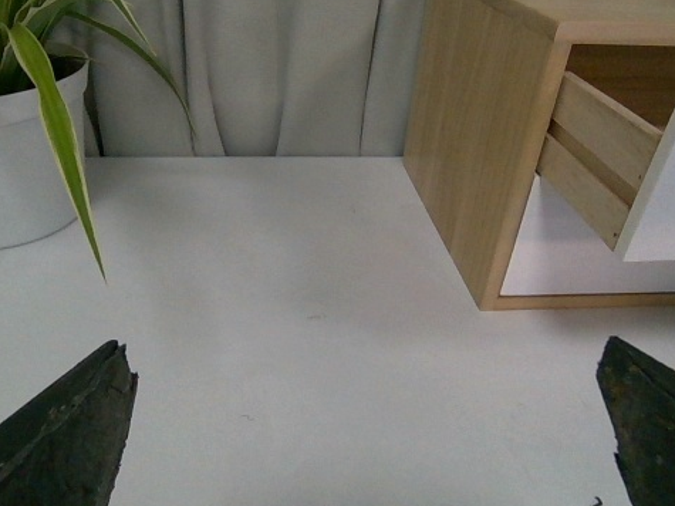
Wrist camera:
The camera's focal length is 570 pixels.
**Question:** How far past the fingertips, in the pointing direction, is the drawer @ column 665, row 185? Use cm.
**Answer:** 16 centimetres.

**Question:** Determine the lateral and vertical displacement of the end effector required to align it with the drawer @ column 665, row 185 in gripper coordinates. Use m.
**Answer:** Right by 0.16 metres and down by 0.04 metres.

